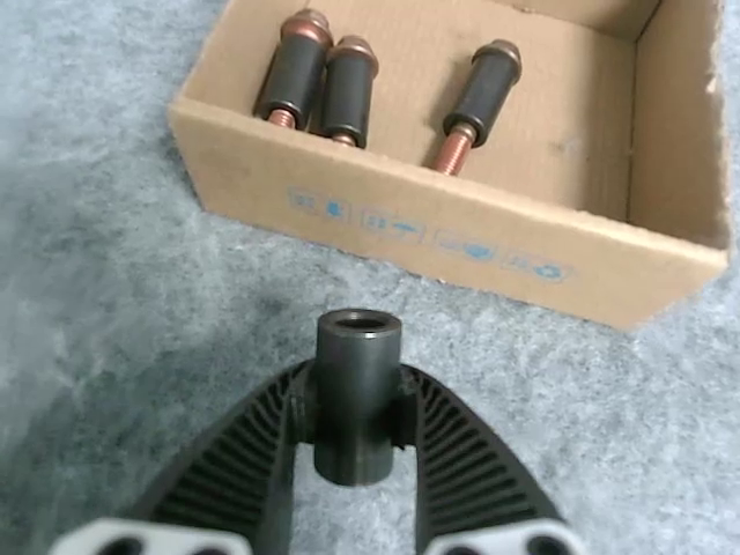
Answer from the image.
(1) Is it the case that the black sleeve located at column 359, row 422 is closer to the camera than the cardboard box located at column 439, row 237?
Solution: Yes.
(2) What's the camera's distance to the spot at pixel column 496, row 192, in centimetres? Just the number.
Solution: 13.4
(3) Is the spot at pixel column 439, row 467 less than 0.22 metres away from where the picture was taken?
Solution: Yes.
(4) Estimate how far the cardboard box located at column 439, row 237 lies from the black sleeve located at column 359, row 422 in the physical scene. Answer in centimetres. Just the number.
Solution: 6.4
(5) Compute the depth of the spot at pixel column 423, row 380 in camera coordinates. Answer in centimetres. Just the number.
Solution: 11.9
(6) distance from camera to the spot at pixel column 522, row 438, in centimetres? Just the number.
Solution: 15.9
